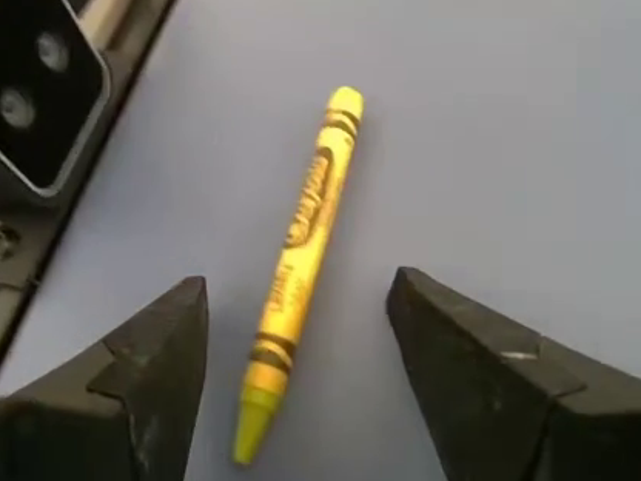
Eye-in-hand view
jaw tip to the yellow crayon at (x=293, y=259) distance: 0.5 in
